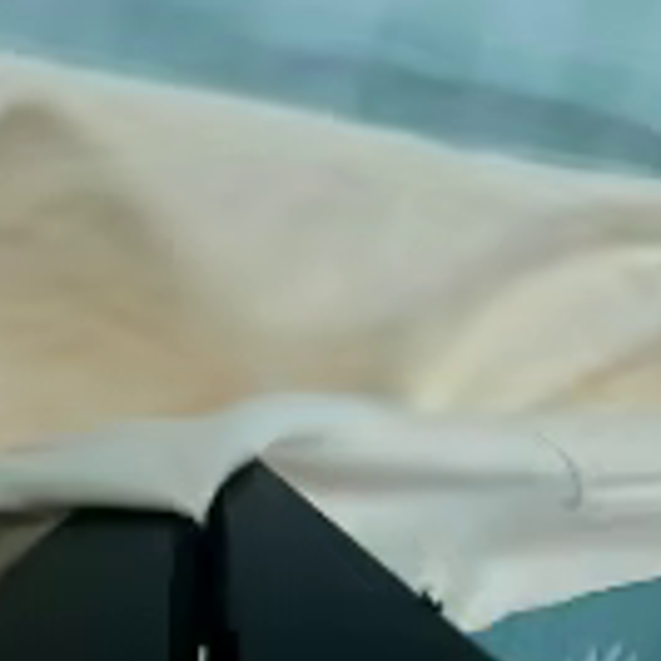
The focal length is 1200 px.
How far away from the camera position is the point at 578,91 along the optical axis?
36.9 cm

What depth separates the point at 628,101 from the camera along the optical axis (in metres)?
0.39

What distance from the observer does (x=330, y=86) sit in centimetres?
29.4

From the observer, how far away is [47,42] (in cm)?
23.3

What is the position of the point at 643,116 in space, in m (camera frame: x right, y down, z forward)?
(0.102, -0.070, 0.400)

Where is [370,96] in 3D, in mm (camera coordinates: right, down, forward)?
(10, -60, 306)

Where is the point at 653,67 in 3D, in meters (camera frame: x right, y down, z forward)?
(0.104, -0.085, 0.393)

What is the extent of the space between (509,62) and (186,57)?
116mm

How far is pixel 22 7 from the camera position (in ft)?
0.74

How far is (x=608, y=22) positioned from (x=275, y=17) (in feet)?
0.45

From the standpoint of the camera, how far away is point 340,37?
290 millimetres

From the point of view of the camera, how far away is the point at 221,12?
10.27 inches

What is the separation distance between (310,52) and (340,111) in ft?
0.07

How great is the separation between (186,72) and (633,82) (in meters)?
0.18

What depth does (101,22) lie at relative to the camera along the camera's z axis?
0.788 feet

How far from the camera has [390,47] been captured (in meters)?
0.30
